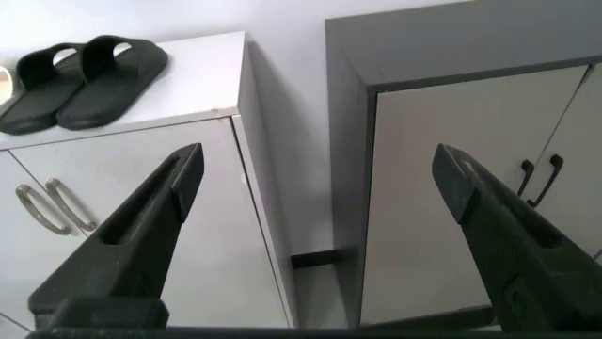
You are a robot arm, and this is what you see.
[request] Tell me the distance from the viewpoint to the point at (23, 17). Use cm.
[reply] 48.9
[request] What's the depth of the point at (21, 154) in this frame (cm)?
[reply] 34.5
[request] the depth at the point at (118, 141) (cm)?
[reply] 35.4
